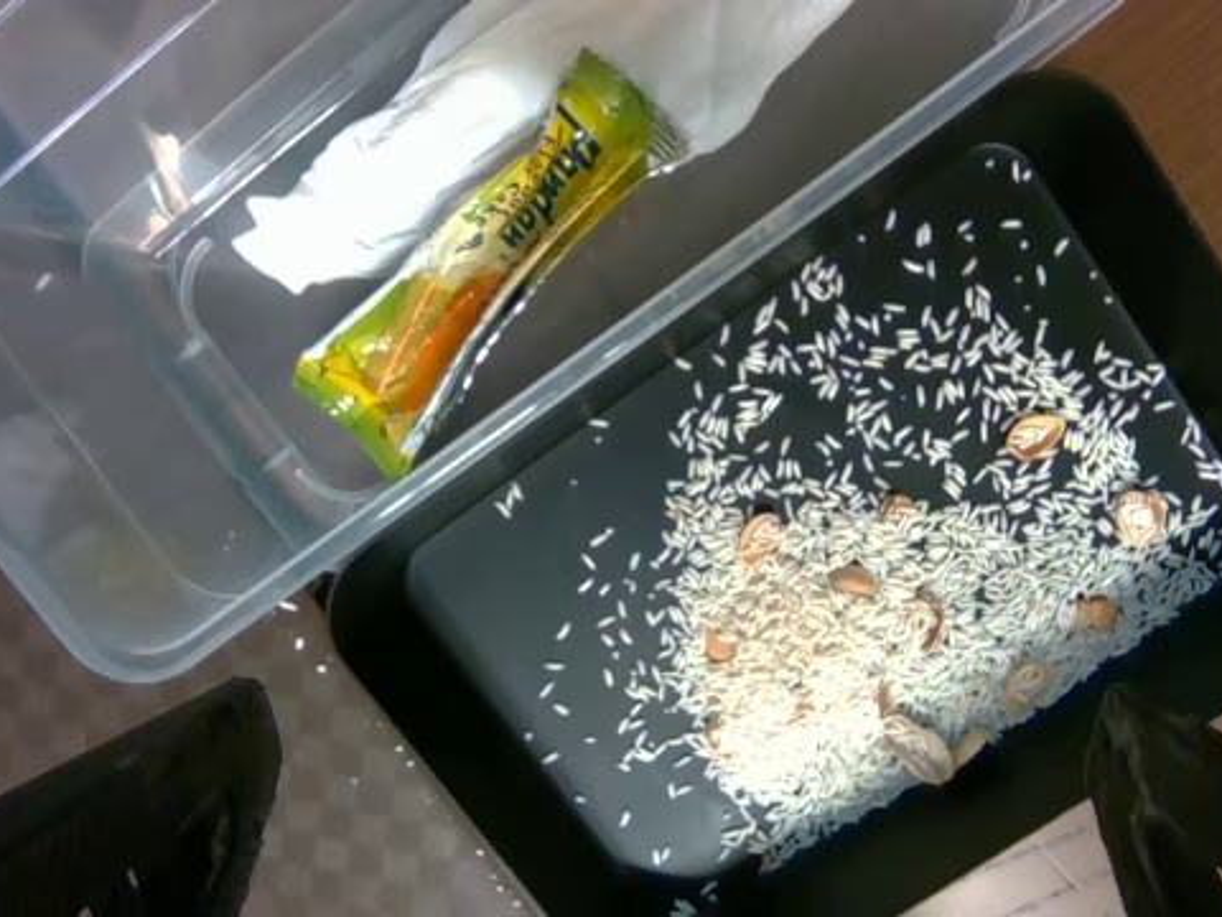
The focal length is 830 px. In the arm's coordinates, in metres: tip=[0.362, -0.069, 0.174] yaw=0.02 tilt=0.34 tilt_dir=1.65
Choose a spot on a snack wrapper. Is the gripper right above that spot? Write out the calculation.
Snack wrapper: at (383, 370)
Where the gripper would land: (686, 513)
Offset right in the image: about -0.093 m
Offset up in the image: about 0.047 m
Image right, in the arm's axes = (cos(yaw), sin(yaw)) = (cos(0.02), sin(0.02)) = (1.000, 0.020)
Image up, in the arm's axes = (-sin(yaw), cos(yaw)) = (-0.020, 1.000)
Move = offset right * image right + offset up * image up = -0.093 * (1.000, 0.020) + 0.047 * (-0.020, 1.000) = (-0.094, 0.045) m
Target = tip + move = (0.362, -0.069) + (-0.094, 0.045) = (0.268, -0.024) m
Distance to move = sqrt((-0.094)^2 + 0.045^2) = 0.104 m
Lined up (within 0.02 m)? 0.104 >= 0.02, so no
